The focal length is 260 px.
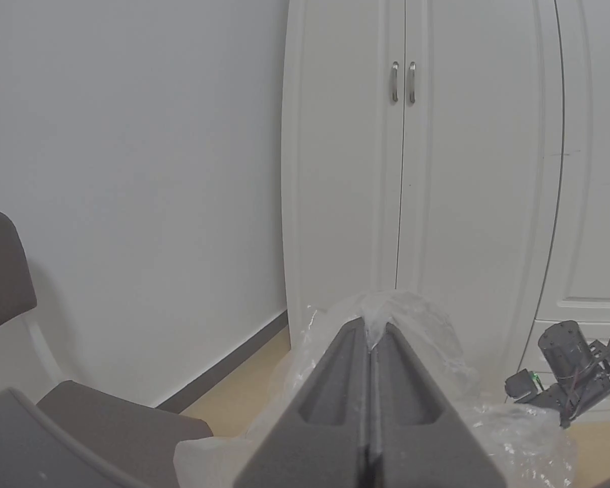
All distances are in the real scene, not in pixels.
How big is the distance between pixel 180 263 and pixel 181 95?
50.8 cm

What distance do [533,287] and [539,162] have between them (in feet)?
1.062

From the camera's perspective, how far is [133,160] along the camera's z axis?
635 millimetres

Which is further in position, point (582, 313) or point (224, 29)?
point (224, 29)

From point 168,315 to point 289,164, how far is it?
2.017ft

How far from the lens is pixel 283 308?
134.6 centimetres

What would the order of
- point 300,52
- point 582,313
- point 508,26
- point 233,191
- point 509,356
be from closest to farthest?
point 508,26 < point 582,313 < point 509,356 < point 300,52 < point 233,191

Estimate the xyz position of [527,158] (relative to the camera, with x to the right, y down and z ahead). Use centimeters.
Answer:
(50.5, -18.0, 43.2)

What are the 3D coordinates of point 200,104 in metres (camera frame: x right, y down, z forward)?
(-0.350, -0.419, 0.745)

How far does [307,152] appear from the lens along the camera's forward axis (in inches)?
30.05

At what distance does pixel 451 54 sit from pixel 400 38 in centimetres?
14.7

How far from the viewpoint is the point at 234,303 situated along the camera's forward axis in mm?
1058

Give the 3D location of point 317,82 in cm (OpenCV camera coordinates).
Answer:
(1.9, -47.2, 67.7)

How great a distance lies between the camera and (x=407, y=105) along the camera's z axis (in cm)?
55.6

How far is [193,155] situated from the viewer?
0.780 meters

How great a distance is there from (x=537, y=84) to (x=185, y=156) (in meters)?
0.983

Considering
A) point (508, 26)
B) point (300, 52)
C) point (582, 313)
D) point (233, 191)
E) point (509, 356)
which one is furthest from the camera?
point (233, 191)

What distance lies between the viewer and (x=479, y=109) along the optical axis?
18.19 inches

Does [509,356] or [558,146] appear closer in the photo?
[558,146]

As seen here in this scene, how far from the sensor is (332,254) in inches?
32.11

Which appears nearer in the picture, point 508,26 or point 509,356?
point 508,26

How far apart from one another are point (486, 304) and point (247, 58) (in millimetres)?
1135

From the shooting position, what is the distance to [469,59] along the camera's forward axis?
43.3 cm
